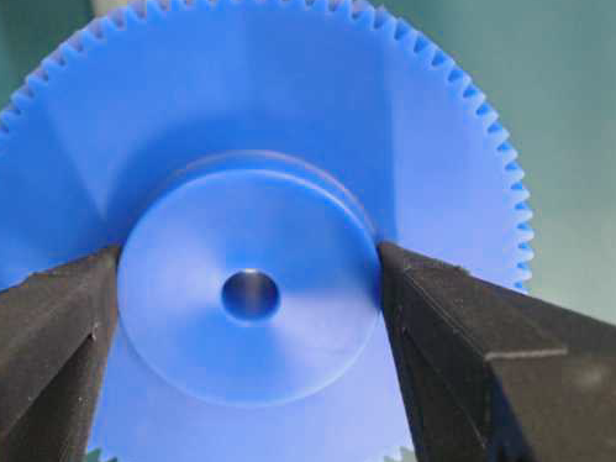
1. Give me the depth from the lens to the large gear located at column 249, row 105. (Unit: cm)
Around 15.1 cm.
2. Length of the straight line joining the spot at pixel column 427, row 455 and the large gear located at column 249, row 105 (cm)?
Around 7.1 cm.
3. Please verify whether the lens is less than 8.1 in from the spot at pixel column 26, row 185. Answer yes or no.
Yes.
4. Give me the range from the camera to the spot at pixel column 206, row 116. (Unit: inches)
Around 6.0 in.
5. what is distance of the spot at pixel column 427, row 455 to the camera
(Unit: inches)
Around 5.1 in.
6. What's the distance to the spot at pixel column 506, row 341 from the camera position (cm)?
Around 10.3 cm.
